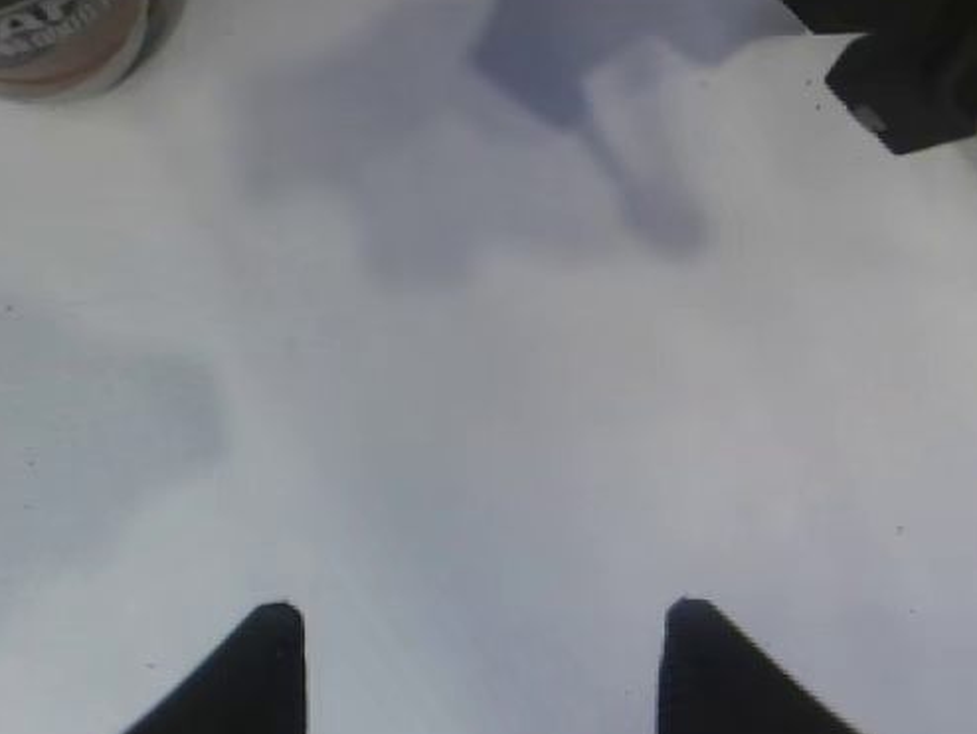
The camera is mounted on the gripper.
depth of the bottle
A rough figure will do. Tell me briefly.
The depth is 7 inches.
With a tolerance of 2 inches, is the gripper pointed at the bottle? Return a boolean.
False
